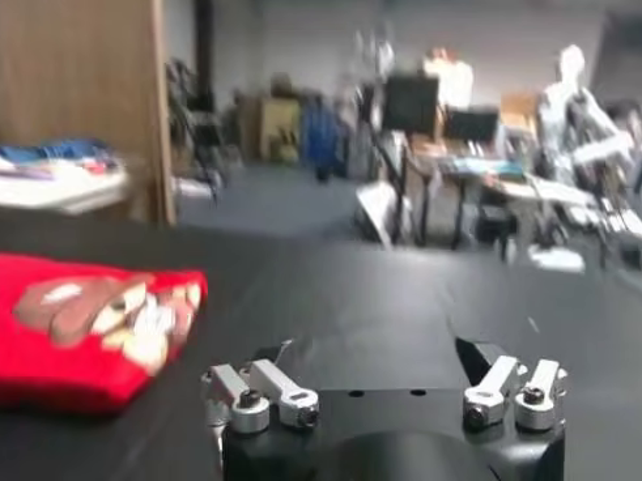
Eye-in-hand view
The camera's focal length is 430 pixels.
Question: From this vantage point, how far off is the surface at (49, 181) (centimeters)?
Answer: Approximately 110.4 centimeters.

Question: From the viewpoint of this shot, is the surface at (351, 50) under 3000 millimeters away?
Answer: no

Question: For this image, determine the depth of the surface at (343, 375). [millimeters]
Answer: Looks like 403 millimeters.

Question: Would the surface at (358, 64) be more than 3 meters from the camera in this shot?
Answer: yes

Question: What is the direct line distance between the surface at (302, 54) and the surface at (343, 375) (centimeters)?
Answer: Estimated: 504.9 centimeters.

